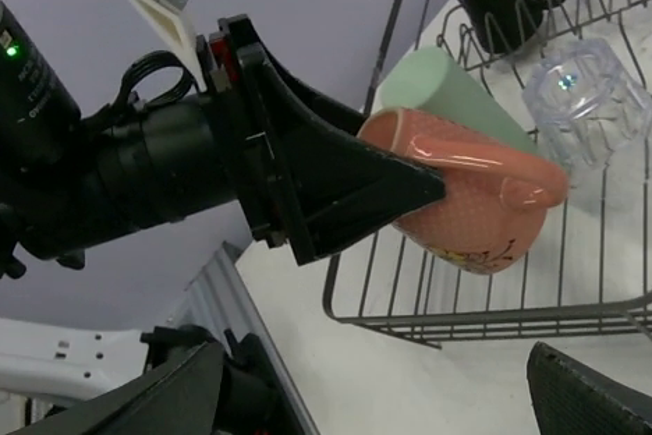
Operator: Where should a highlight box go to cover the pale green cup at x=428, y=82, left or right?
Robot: right
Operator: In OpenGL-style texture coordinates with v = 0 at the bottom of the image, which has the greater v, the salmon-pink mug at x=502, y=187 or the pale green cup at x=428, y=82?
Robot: the pale green cup
